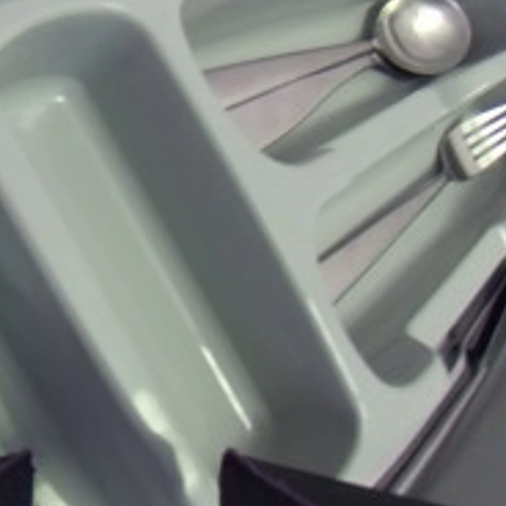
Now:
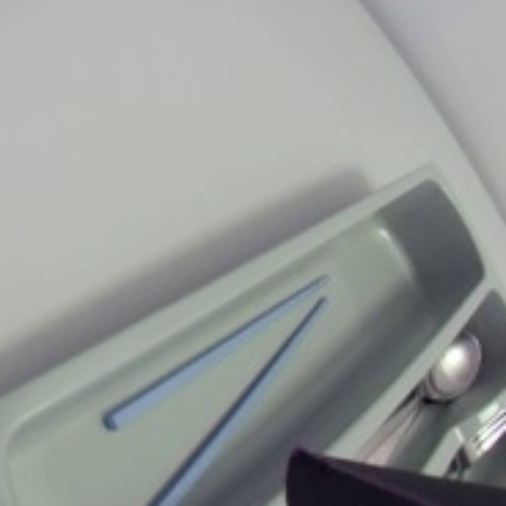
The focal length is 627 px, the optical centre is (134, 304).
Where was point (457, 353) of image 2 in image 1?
[434, 17]
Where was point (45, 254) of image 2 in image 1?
out of view
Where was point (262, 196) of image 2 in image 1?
out of view
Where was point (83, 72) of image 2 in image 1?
out of view
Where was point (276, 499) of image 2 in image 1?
out of view
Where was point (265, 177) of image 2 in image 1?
out of view
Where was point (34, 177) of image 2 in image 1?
out of view
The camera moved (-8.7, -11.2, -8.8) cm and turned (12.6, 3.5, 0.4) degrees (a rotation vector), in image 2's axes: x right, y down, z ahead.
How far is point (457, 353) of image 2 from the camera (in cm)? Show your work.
Match in image 1: (434, 17)
Lens distortion: too large to triangulate
Estimated depth ≈ 37.0 cm
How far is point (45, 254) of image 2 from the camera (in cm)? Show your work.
Match in image 1: out of view, so can't triangulate
Estimated depth ≈ 26.3 cm
